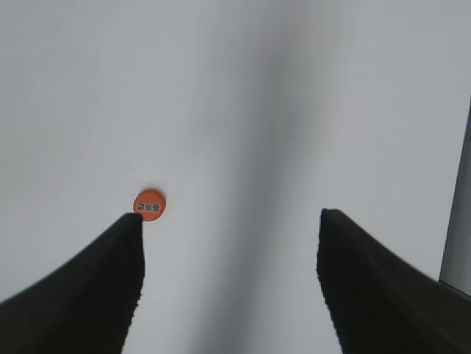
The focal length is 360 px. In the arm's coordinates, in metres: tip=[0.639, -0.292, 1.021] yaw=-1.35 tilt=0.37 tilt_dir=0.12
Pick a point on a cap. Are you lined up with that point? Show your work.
Cap: at (149, 205)
Going straight down, the gripper lands at: (220, 173)
Offset right in the image ~ -0.069 m
Offset up in the image ~ -0.031 m
Image right, in the arm's axes = (cos(yaw), sin(yaw)) = (cos(-1.35), sin(-1.35)) = (0.219, -0.976)
Image up, in the arm's axes = (-sin(yaw), cos(yaw)) = (0.976, 0.219)
Move = offset right * image right + offset up * image up = -0.069 * (0.219, -0.976) + (-0.031) * (0.976, 0.219) = (-0.045, 0.061) m
Goal = tip + move = (0.639, -0.292) + (-0.045, 0.061) = (0.594, -0.231) m
Length of the move = sqrt((-0.045)**2 + 0.061**2) = 0.076 m
Lined up (within 0.02 m)? 0.076 >= 0.02, so no
